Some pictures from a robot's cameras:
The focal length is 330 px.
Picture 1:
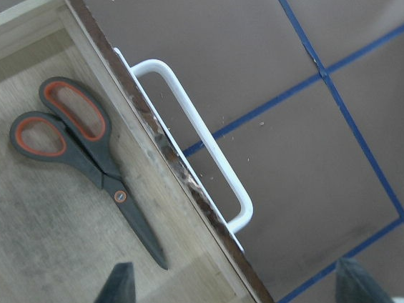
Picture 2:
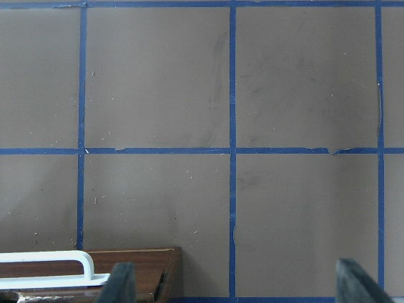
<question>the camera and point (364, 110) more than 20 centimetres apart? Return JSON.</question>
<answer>{"estimate": true}</answer>
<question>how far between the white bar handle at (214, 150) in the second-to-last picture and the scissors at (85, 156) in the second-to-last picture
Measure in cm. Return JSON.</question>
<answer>{"estimate_cm": 11.3}</answer>
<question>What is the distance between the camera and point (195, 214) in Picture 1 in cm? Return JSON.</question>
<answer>{"estimate_cm": 29.8}</answer>
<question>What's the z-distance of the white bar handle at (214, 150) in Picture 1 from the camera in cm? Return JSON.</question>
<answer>{"estimate_cm": 28.9}</answer>
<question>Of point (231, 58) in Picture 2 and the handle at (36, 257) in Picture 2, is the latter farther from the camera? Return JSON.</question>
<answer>{"estimate": false}</answer>
